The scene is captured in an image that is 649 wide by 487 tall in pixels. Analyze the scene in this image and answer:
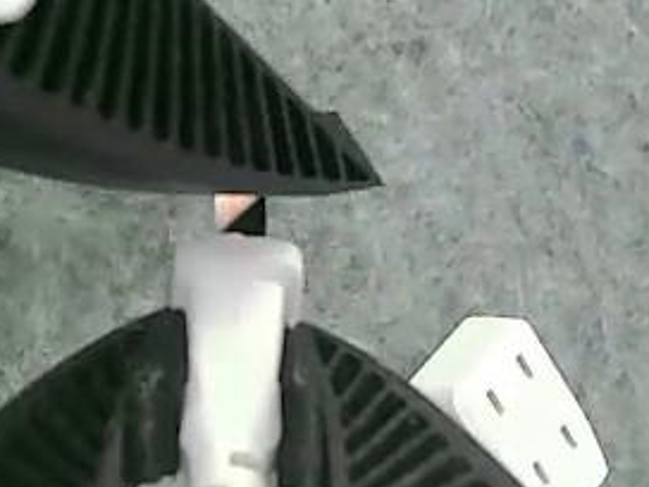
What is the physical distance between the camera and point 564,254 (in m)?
0.294

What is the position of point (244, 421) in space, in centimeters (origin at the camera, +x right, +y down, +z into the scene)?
(-0.9, 2.0, 12.4)

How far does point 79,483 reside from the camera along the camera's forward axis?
3.94 inches

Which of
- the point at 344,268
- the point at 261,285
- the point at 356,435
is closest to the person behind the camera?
the point at 356,435

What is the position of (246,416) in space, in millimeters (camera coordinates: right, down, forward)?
(-9, 20, 125)

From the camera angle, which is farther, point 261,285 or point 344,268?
point 344,268

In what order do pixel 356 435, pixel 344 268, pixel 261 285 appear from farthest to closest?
pixel 344 268 → pixel 261 285 → pixel 356 435

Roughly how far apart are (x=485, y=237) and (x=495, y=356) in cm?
4.5

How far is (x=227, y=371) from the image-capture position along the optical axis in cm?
12.8

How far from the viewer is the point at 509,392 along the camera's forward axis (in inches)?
9.78

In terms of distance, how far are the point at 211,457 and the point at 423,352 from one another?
0.493 feet

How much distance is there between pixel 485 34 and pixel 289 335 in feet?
0.595

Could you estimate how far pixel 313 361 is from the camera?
0.412 ft

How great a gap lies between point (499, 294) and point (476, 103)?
5.1cm

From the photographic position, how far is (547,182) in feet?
0.970

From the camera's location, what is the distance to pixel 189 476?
0.122 metres

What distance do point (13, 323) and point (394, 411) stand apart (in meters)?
0.128

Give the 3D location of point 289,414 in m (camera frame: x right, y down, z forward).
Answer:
(-0.004, 0.019, 0.124)

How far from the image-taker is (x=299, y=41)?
0.865 ft

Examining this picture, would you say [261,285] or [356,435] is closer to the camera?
[356,435]

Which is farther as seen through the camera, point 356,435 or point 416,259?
point 416,259

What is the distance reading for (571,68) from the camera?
1.007 ft

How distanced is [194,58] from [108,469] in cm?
4.2
